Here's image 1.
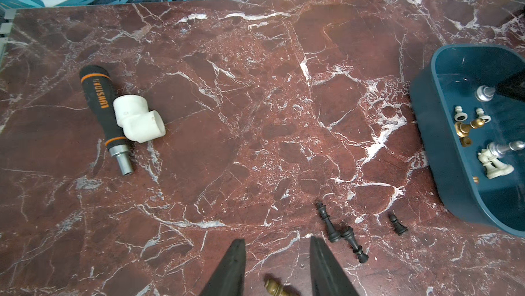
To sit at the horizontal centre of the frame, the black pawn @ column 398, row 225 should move left.
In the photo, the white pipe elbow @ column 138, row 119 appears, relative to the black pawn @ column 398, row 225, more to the left.
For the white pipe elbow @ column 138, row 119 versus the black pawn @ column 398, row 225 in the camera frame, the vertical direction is up.
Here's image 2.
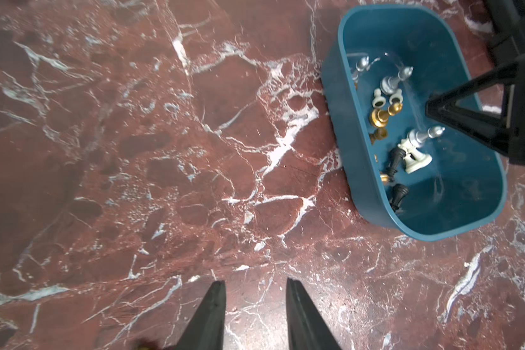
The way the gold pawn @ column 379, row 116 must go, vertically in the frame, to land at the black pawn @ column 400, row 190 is down.
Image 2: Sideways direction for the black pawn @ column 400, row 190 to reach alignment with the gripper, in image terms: left.
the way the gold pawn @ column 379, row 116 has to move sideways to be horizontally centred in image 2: left.
